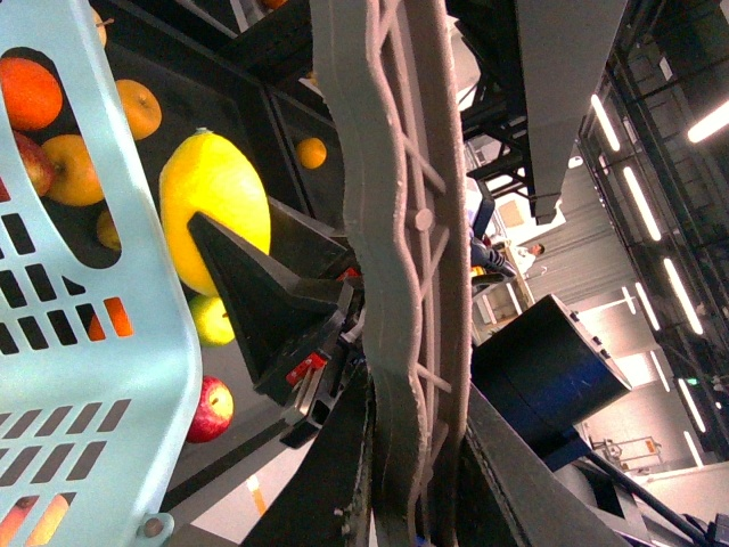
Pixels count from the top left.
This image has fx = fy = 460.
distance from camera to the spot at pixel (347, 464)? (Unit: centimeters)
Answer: It's about 6.5 cm away.
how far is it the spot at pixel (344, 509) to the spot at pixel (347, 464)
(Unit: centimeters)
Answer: Best guess: 0.7 cm.
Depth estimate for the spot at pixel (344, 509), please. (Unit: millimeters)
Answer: Around 60 mm.
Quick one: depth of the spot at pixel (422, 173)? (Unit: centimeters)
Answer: Depth: 7.0 cm.
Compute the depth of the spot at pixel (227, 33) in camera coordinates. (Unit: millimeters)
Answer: Maybe 916 mm.
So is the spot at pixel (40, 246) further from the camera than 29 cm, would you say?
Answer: No.
